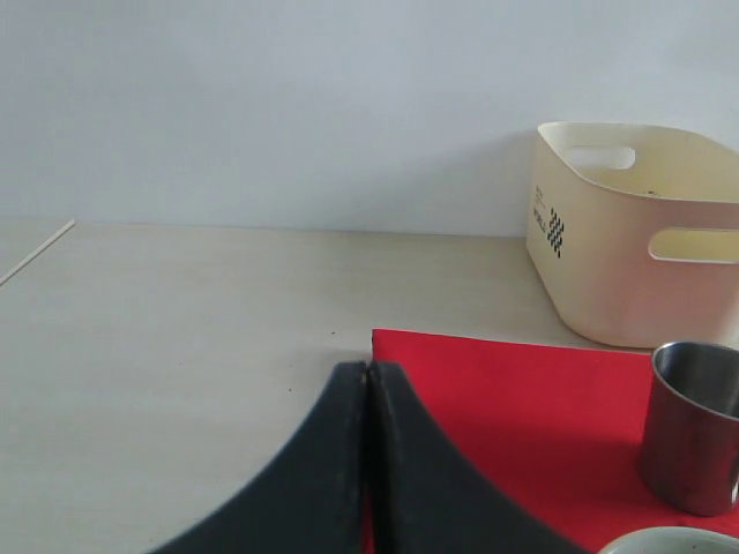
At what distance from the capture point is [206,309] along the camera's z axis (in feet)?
1.749

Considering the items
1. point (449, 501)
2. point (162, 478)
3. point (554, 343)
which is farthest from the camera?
point (554, 343)

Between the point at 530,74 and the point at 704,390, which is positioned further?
the point at 530,74

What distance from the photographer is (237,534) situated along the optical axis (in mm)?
60

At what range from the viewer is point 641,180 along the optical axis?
66.1cm

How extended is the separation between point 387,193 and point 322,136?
101mm

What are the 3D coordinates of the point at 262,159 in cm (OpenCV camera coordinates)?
(-12.3, -10.8, 67.1)

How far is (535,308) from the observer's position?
55.0 cm

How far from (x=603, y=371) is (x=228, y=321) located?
0.320 m

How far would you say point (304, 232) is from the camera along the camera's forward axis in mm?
700

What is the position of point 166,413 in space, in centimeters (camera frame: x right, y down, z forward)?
(-14.3, 11.6, 40.7)

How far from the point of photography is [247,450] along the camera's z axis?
37.8 centimetres

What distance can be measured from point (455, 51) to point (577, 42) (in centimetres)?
12.7

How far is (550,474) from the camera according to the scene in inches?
14.03

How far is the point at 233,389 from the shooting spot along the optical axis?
0.431m

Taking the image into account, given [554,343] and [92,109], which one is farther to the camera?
[92,109]

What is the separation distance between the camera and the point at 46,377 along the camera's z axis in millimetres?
440

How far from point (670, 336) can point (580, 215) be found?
0.127 metres

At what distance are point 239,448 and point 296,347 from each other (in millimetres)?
114

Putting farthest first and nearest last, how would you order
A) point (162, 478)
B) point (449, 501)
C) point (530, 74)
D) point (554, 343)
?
point (530, 74) → point (554, 343) → point (162, 478) → point (449, 501)

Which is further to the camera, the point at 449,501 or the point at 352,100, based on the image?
the point at 352,100

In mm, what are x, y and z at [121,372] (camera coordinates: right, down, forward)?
(-192, 95, 448)

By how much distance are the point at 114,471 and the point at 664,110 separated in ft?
2.064
